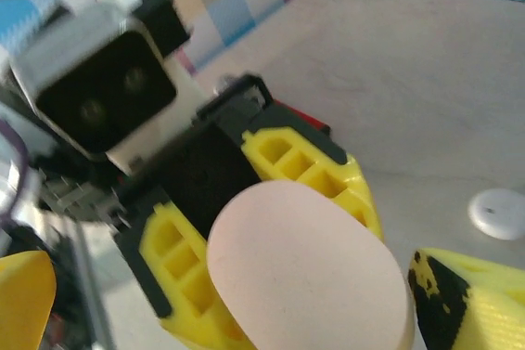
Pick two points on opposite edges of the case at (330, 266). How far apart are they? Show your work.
Physical span ≈ 4.7 cm
Edge pixels: (208, 266), (399, 266)
Apparent span = 399 - 208 = 191 px
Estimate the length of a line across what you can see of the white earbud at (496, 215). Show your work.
Physical span ≈ 4.6 cm
Edge pixels: (496, 188), (496, 238)
Apparent span = 238 - 188 = 50 px
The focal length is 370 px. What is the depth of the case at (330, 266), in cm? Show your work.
Depth = focal length × physical span / apparent span = 370 × 4.7 / 191 = 9.1 cm
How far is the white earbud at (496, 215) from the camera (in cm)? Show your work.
Depth = focal length × physical span / apparent span = 370 × 4.6 / 50 = 34.0 cm
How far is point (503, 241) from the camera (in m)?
0.332
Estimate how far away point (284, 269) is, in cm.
9.0
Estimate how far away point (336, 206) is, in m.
0.096
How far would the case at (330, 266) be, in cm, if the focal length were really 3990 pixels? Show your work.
Depth = focal length × physical span / apparent span = 3990 × 4.7 / 191 = 98.2 cm
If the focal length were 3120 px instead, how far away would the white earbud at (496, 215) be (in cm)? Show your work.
Depth = focal length × physical span / apparent span = 3120 × 4.6 / 50 = 287.0 cm
